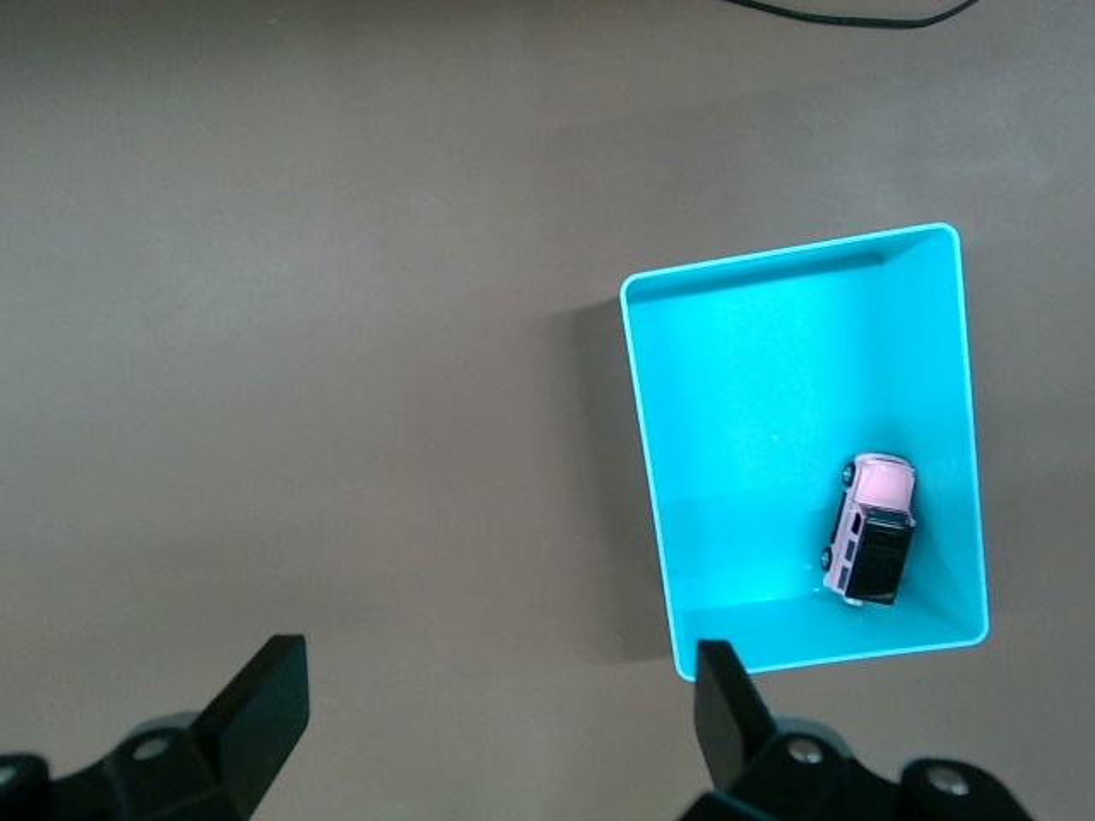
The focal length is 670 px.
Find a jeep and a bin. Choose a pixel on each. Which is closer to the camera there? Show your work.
Jeep: pixel (870, 527), depth ~ 49.1 cm
Bin: pixel (753, 394), depth ~ 54.3 cm
Depths: 49.1 < 54.3
Answer: jeep
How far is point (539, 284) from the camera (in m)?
0.52
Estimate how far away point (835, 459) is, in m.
0.54
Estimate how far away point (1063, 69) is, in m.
0.48
